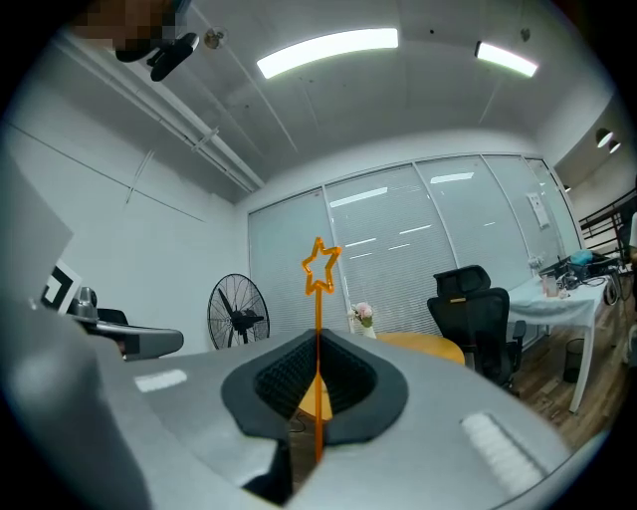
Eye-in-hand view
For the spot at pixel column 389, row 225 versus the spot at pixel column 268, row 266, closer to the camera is the spot at pixel column 389, row 225.
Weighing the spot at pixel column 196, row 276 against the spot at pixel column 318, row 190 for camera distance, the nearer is the spot at pixel column 196, row 276.
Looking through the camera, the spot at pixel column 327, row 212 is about 1.62 m away.
